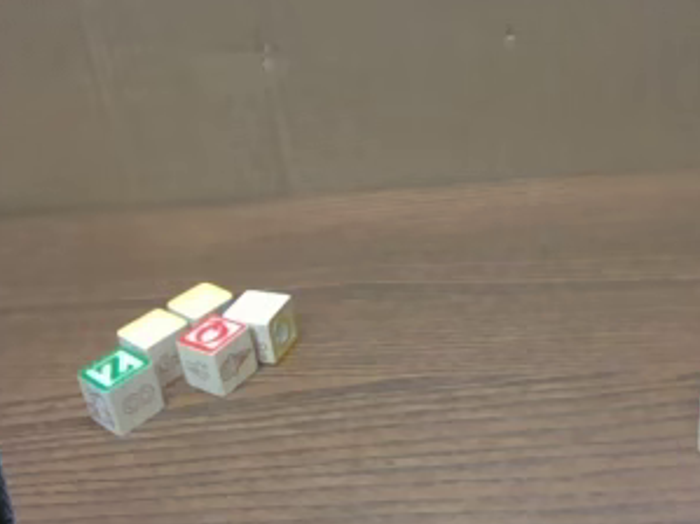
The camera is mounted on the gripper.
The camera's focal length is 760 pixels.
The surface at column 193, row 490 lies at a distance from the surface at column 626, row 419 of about 207 mm.
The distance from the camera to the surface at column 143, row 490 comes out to 370 mm.
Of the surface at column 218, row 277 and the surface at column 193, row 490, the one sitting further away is the surface at column 218, row 277.
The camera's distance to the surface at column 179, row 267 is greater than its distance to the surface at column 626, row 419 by 204 mm.
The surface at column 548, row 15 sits 543 mm from the camera.
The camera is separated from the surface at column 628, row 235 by 511 mm.
